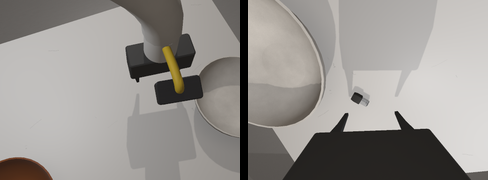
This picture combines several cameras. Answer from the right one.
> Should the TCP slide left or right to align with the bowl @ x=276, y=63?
left
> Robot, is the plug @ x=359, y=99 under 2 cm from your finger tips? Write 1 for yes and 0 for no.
0
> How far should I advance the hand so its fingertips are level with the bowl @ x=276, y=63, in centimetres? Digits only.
2.4
